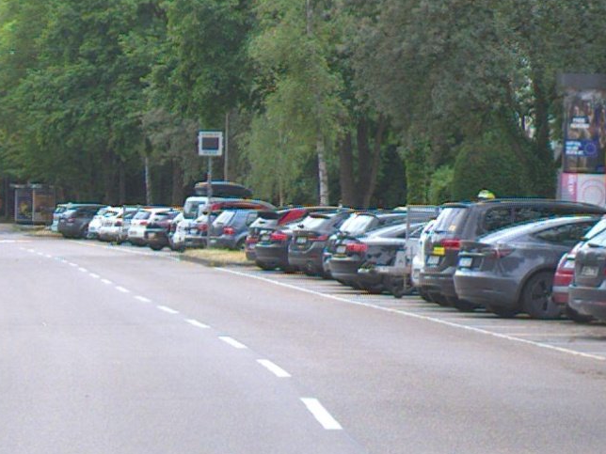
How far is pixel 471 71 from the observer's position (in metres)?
66.4

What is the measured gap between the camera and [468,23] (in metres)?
65.9

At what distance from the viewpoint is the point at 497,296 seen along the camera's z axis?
44344 mm

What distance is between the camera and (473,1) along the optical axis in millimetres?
65678

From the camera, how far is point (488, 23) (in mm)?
66662
